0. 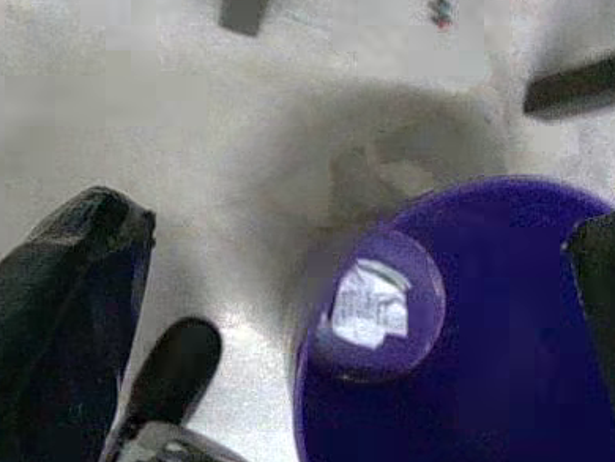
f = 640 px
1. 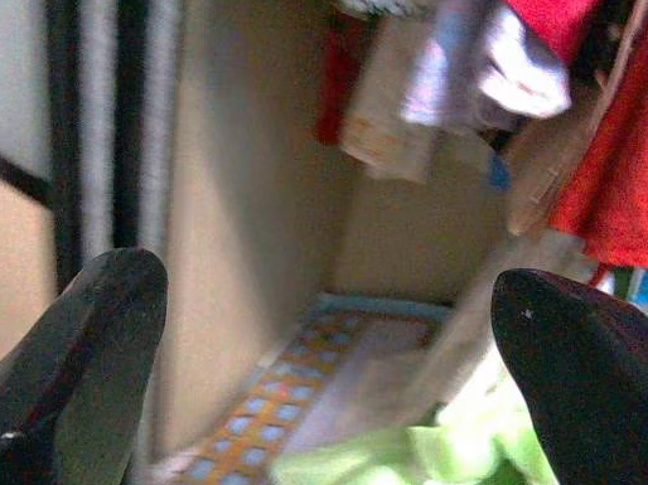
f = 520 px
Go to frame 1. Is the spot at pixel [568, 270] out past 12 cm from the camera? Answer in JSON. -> {"estimate": true}
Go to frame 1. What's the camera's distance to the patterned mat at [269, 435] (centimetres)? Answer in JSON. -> {"estimate_cm": 59.6}
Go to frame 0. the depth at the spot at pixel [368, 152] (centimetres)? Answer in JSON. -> {"estimate_cm": 66.4}
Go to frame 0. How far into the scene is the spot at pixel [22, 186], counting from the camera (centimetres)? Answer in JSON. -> {"estimate_cm": 60.9}
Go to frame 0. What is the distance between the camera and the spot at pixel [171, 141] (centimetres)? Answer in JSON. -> {"estimate_cm": 62.5}
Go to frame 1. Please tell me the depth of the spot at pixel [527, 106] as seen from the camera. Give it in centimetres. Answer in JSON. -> {"estimate_cm": 22.4}
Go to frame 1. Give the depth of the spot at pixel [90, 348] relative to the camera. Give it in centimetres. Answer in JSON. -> {"estimate_cm": 6.4}
